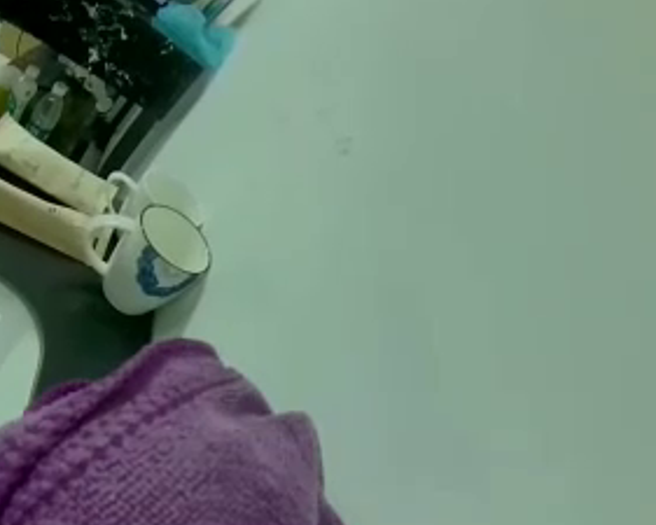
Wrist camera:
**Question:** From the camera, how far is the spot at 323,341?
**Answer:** 20.2 cm.

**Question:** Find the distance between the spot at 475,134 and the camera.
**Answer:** 21.6 cm.

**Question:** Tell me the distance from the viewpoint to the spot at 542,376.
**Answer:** 13.0 cm.

